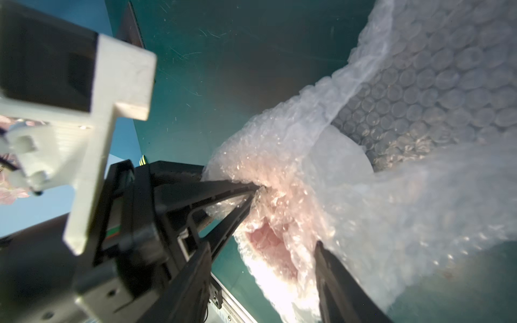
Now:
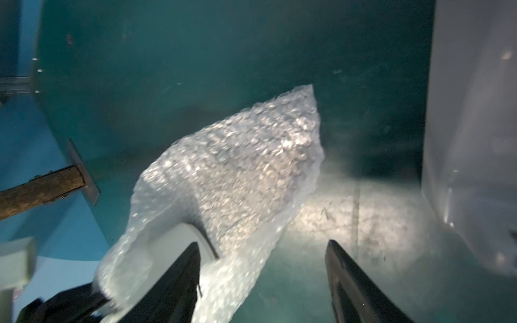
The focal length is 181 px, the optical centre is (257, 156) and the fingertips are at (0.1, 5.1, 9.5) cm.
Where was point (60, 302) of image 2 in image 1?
[163, 171]
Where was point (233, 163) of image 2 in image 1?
out of view
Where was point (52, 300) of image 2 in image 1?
[152, 165]
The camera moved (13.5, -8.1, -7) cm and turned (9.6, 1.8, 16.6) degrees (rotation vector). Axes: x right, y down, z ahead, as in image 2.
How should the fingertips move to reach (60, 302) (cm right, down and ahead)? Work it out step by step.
Same point in image 1: (163, 171)
Lens distortion: small
With the camera's turn undone = (163, 171) rotated by (-9.6, -1.8, -16.6) degrees = (165, 231)
Parallax in x = 165 - 60 = 105 px
Pixels from centre = 165 - 257 = -92 px
Depth = (focal length * move right - pixels from centre * move ahead) / parallax = (181 * 13.5 - (-92) * (-7)) / 105 = (2443.5 - 644) / 105 = 1799.5 / 105 = 17.1 cm
Right of the camera ~ -18.5 cm
Down from the camera ~ 12.8 cm
Offset = (right, down, depth) - fingertips = (-18.5, 12.8, 17.1) - (0.1, 5.1, 9.5) = (-18.6, 7.7, 7.6) cm
Would closing now pinch that exact spot? no
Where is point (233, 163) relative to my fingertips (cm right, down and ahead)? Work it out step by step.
Same point in image 1: out of view, so can't triangulate
Estimated depth ~ 15.8 cm
Right of the camera = (x - centre x) * depth / focal length = (233 - 257) * 15.8 / 181 = -2.1 cm
Down from the camera = (y - centre y) * depth / focal length = (163 - 156) * 15.8 / 181 = 0.6 cm
Offset = (right, down, depth) - fingertips = (-2.1, 0.6, 15.8) - (0.1, 5.1, 9.5) = (-2.2, -4.5, 6.3) cm
Would closing now pinch that exact spot? no
